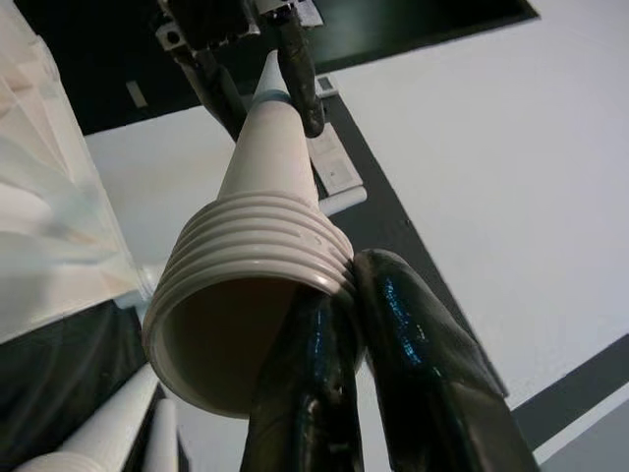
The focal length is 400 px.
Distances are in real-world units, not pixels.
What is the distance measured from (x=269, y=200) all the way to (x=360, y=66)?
2.846 ft

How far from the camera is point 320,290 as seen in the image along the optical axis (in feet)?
0.244

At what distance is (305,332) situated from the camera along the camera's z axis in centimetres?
6.6

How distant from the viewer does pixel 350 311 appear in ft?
0.248

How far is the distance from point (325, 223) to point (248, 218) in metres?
0.019

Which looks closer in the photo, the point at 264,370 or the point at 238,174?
the point at 264,370

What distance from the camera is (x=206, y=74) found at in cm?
19.8

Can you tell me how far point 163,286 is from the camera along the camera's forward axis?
0.256ft

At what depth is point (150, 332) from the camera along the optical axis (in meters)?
0.079

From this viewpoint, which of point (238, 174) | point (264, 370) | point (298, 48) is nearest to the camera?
point (264, 370)

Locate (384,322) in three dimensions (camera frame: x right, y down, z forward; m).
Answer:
(0.012, 0.015, 0.067)

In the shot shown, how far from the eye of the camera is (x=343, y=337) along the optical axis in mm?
69

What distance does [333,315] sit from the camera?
0.071m

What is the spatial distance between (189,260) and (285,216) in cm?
2.0

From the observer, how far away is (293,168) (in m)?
0.122

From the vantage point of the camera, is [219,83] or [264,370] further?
[219,83]

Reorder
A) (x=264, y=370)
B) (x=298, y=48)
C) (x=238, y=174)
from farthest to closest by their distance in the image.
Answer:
1. (x=298, y=48)
2. (x=238, y=174)
3. (x=264, y=370)

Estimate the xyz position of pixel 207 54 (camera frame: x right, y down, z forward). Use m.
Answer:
(-0.053, -0.087, 0.195)

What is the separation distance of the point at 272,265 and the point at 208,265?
1.2 centimetres

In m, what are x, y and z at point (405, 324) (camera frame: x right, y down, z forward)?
(0.015, 0.015, 0.065)

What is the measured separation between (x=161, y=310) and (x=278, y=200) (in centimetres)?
3.1

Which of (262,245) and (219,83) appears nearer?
(262,245)
